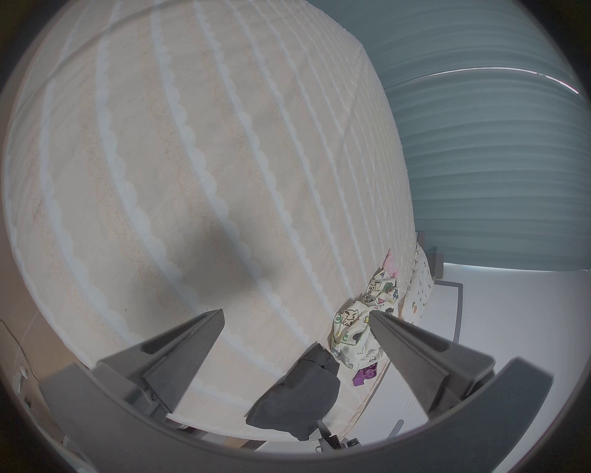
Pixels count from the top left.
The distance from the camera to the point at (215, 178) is 155 mm.
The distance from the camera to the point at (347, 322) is 308 mm.
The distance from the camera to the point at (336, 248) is 308 mm.
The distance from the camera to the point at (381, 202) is 487 mm.
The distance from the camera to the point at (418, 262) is 998 mm.
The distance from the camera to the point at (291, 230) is 231 mm.
